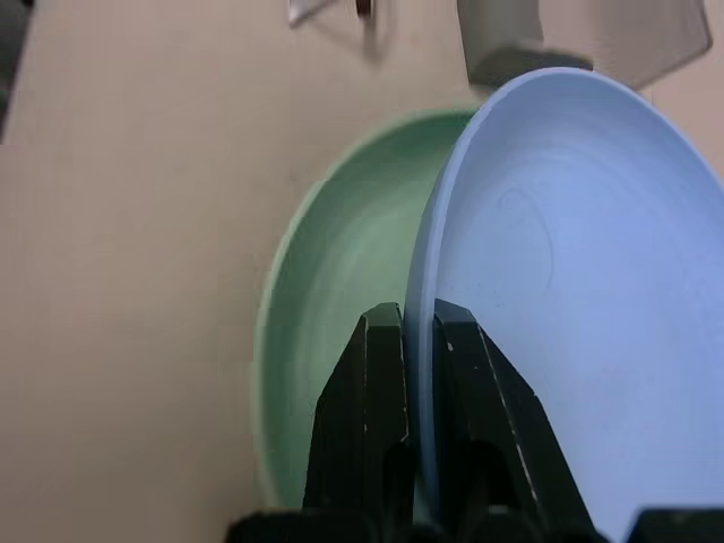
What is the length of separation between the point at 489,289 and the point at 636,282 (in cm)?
6.4

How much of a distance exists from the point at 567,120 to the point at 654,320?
2.90 inches

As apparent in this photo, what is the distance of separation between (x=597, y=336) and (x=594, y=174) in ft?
0.174

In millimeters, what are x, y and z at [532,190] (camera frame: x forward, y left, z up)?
(136, -54, 25)

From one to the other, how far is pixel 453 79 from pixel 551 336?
115 mm

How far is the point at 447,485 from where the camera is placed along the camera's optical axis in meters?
0.064

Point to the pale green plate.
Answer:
[339, 341]

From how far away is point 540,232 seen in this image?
0.136m

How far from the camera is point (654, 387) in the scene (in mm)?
142

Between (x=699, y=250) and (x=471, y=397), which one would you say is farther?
(x=699, y=250)

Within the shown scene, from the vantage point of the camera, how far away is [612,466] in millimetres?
130

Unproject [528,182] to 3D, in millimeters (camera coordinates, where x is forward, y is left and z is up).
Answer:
(135, -52, 27)

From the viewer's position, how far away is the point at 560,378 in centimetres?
12.8

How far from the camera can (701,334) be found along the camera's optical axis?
154 millimetres

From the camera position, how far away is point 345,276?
119mm

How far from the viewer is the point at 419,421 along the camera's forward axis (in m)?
0.069

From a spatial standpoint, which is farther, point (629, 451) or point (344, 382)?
point (629, 451)
